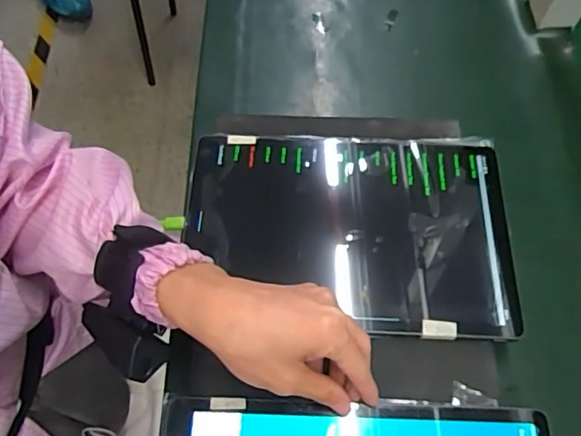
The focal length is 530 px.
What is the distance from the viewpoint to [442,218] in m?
0.419

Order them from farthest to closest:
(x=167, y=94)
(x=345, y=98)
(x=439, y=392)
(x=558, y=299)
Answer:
(x=167, y=94) > (x=345, y=98) > (x=558, y=299) > (x=439, y=392)

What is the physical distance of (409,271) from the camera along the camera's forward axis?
40.1 cm

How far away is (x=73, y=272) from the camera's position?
1.171ft

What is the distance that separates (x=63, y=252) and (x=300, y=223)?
173 mm

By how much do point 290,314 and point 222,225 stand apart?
13.4cm

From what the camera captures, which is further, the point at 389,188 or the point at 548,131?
the point at 548,131

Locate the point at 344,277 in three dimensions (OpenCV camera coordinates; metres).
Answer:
(0.040, 0.045, 0.403)

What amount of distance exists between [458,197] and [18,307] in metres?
0.338

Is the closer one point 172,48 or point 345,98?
point 345,98

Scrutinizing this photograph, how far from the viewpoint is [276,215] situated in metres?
0.425

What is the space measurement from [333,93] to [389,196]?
15.5 centimetres

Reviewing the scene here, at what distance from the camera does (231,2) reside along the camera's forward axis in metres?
0.593

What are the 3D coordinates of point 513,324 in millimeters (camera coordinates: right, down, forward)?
(161, 77, 385)

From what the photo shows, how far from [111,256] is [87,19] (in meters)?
1.368

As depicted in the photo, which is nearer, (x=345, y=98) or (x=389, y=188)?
(x=389, y=188)

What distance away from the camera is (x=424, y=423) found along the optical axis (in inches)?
14.06

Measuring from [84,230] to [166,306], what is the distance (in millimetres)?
87

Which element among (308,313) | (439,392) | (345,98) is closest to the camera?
(308,313)

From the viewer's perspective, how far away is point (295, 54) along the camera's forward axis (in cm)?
56.1

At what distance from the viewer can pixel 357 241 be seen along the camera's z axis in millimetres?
414

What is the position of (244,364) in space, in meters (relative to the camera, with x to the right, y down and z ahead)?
(-0.027, 0.086, 0.313)

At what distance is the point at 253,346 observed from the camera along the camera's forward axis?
12.06 inches
